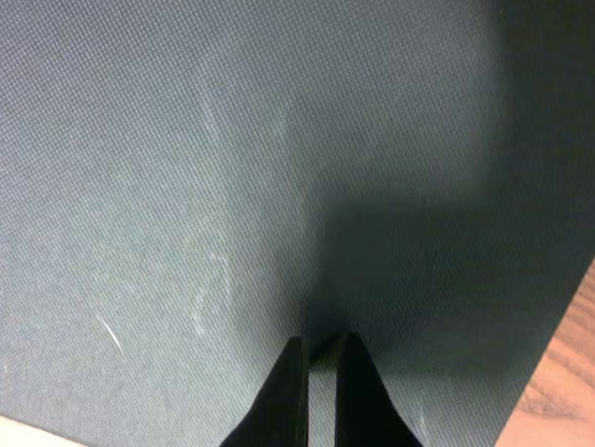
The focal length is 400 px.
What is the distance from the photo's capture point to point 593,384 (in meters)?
0.173

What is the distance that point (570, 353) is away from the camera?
171 millimetres

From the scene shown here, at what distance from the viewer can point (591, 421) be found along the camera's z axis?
17.7 cm

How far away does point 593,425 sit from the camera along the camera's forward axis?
17.7 centimetres

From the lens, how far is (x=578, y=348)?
0.170 m

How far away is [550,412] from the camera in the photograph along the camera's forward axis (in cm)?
17.8

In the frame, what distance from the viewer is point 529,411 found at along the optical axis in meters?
0.179

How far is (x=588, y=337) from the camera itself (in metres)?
0.169

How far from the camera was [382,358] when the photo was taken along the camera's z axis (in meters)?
0.131
